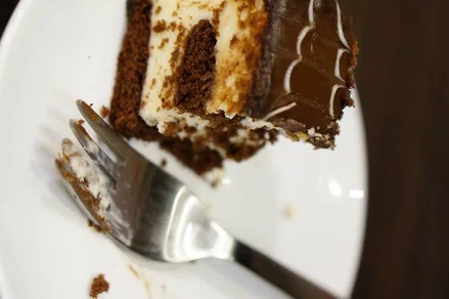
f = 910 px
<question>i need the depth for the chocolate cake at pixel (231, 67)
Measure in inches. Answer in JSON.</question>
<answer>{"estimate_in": 9.9}</answer>
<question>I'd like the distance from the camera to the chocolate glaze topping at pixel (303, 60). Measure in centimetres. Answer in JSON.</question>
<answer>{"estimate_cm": 24.6}</answer>
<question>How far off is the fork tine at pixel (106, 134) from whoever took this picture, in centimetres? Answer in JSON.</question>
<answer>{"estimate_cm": 25.1}</answer>
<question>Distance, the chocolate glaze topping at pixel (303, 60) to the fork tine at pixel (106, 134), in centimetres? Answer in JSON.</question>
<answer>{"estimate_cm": 5.7}</answer>
